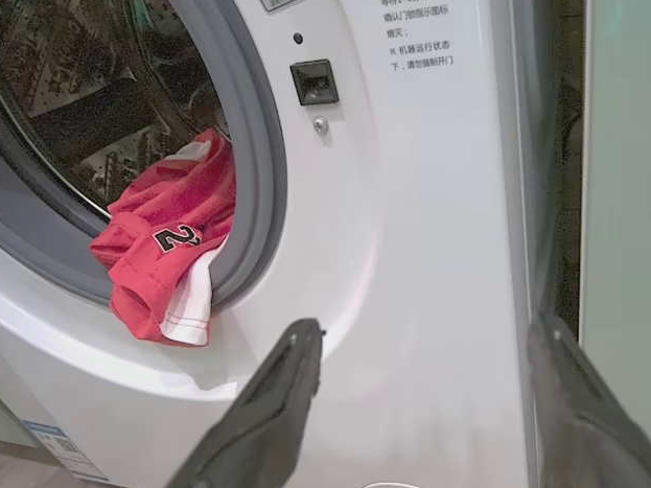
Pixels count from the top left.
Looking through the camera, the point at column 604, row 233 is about 244 mm away.
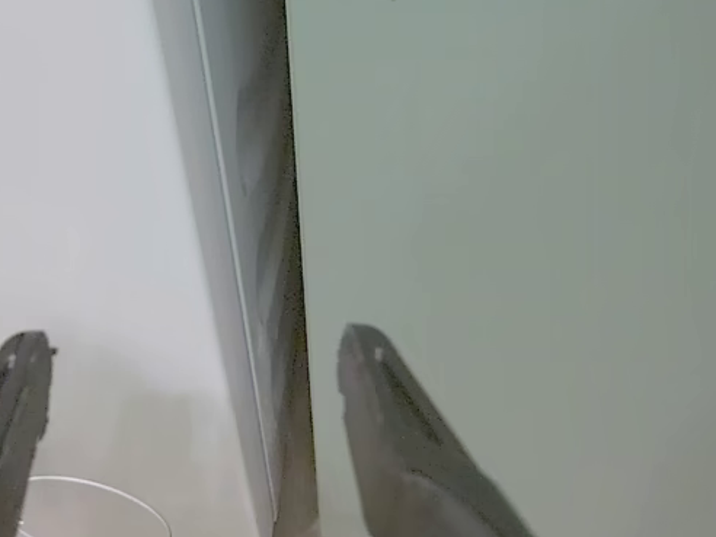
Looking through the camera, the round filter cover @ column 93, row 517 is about 421 mm away.
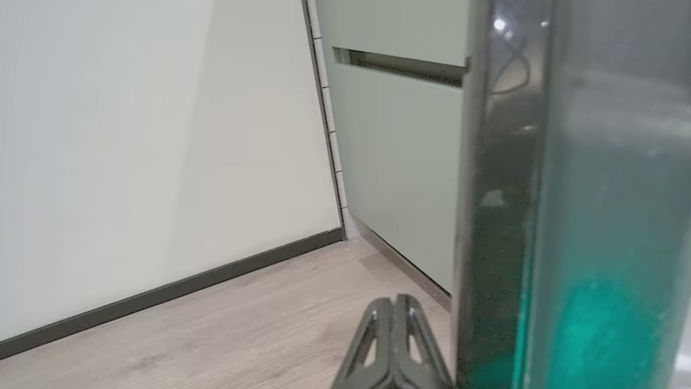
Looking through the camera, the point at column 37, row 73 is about 862 mm away.
